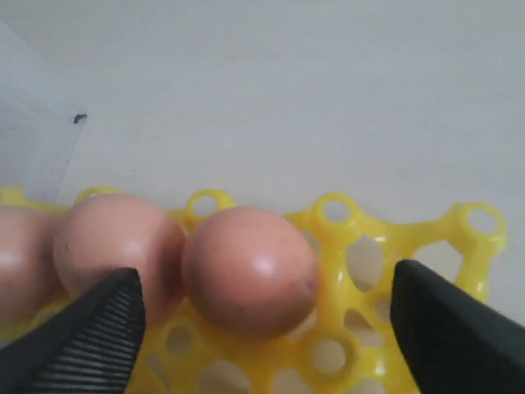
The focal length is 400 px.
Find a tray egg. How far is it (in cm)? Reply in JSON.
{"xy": [246, 266], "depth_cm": 12.2}
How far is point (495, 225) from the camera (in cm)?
18.2
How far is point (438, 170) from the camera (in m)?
0.196
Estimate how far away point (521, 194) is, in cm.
18.6
